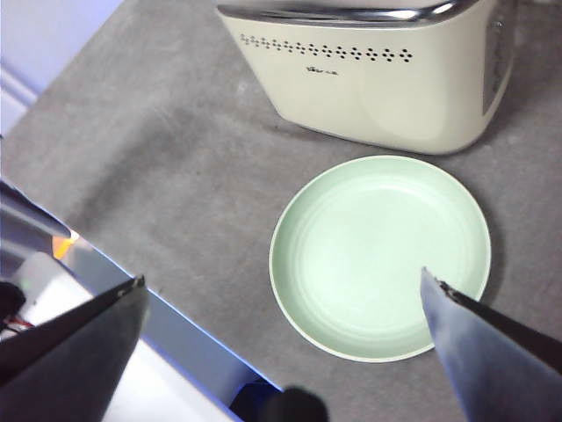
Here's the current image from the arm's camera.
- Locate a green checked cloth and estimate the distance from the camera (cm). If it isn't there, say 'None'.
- None
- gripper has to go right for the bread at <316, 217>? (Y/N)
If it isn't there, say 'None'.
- None
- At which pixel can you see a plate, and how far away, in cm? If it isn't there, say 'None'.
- <378, 255>, 38.1 cm
